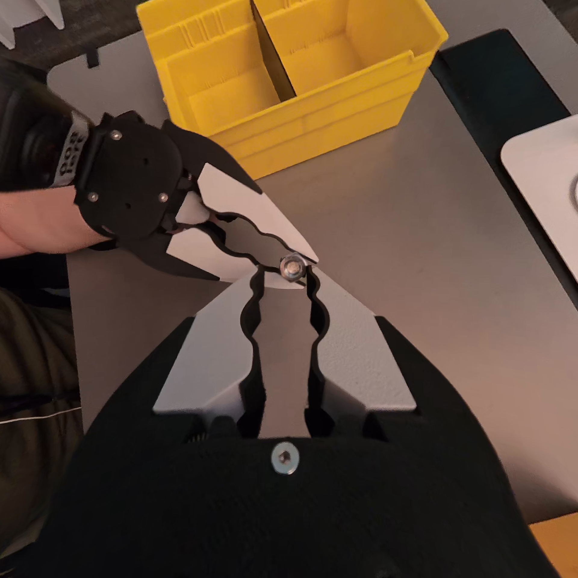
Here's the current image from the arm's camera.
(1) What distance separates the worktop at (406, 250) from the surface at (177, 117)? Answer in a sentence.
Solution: A straight line from the worktop at (406, 250) to the surface at (177, 117) would be 0.338 m long.
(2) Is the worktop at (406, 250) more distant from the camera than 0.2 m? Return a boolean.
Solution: True
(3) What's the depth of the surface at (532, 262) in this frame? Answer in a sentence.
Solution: The depth of the surface at (532, 262) is 0.275 m.
